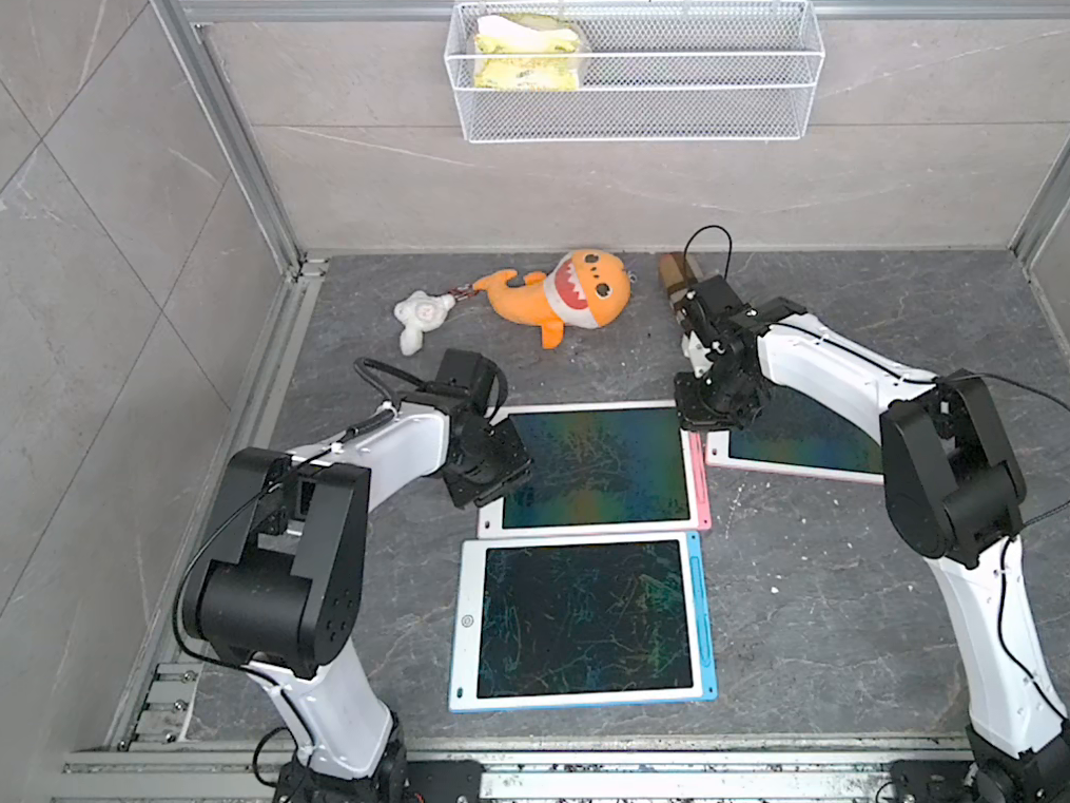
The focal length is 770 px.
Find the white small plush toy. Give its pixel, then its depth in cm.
(419, 314), 110.0 cm
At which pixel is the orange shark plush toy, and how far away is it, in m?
(583, 288), 1.071 m
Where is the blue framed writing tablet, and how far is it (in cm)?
(549, 622), 86.0 cm
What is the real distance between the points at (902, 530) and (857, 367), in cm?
13.8
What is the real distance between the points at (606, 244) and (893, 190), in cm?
45.2
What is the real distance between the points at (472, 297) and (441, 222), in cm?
14.9
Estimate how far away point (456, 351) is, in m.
0.806
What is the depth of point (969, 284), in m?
1.198
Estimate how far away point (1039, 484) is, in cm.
98.1
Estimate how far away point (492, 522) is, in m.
0.935
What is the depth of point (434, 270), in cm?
121.5
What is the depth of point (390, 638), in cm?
85.6
